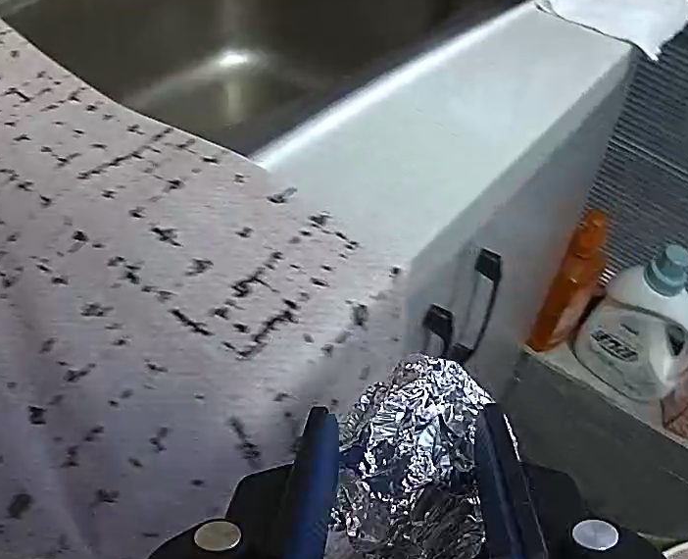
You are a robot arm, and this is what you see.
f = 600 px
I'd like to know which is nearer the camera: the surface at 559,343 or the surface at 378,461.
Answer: surface at 378,461
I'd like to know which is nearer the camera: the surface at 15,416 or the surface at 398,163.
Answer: surface at 15,416
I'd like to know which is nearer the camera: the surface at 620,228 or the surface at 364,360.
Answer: surface at 364,360
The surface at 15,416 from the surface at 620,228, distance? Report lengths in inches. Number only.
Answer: 32.2
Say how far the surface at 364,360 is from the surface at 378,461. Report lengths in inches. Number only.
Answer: 4.7
